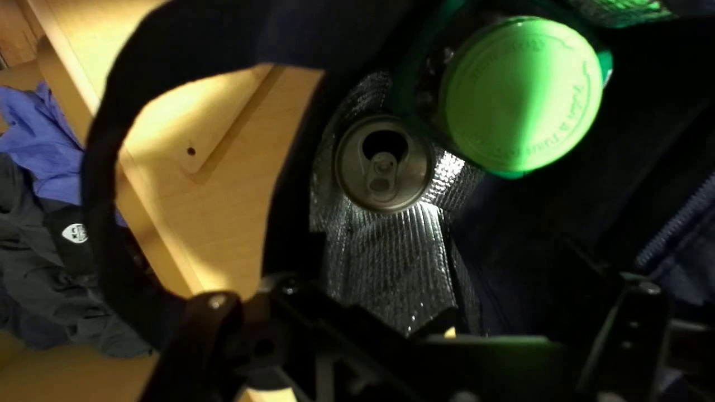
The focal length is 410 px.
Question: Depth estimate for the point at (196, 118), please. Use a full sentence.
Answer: In camera coordinates, the point at (196, 118) has a depth of 366 millimetres.

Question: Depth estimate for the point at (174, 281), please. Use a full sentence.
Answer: In camera coordinates, the point at (174, 281) has a depth of 518 millimetres.

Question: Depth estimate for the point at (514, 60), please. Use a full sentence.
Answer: In camera coordinates, the point at (514, 60) has a depth of 151 millimetres.

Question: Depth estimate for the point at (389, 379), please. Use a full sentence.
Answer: In camera coordinates, the point at (389, 379) has a depth of 76 millimetres.

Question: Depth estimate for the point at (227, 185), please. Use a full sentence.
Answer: In camera coordinates, the point at (227, 185) has a depth of 396 millimetres.

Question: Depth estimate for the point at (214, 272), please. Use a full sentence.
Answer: In camera coordinates, the point at (214, 272) has a depth of 445 millimetres.

